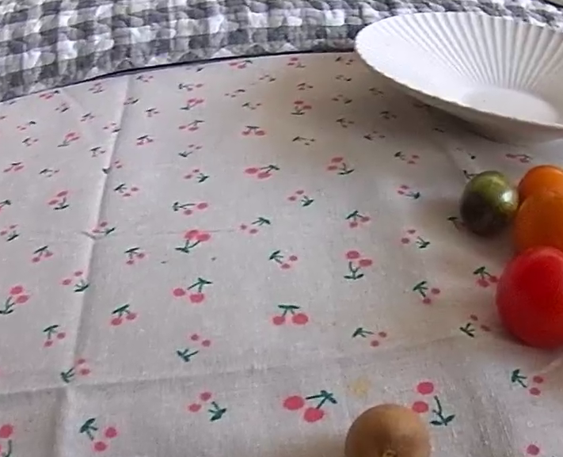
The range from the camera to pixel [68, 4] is 0.464m.
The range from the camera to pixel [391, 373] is 0.204m.
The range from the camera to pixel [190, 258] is 0.265m.
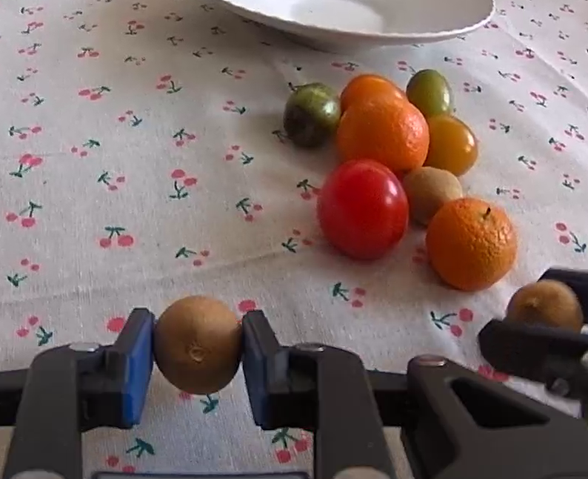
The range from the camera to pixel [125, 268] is 0.205m.
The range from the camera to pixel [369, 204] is 0.204m.
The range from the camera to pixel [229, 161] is 0.250m.
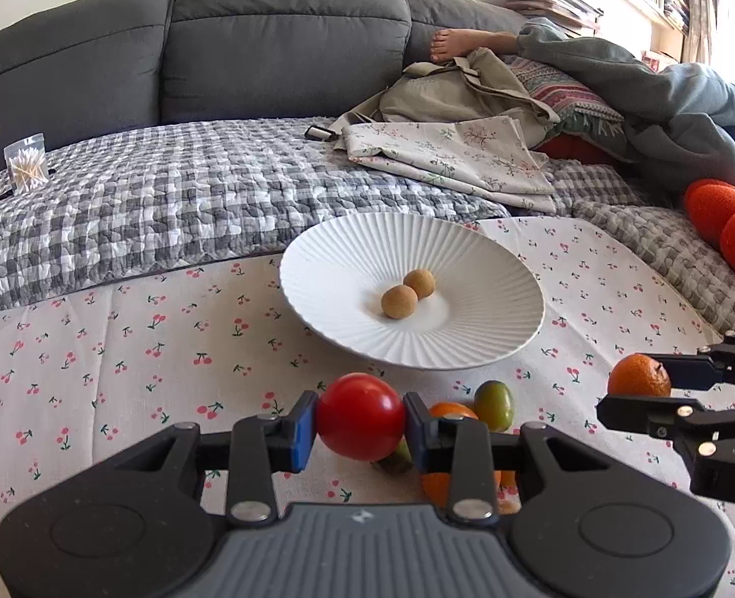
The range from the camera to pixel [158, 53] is 0.634m.
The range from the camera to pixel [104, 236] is 0.310m.
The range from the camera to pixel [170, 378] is 0.239m.
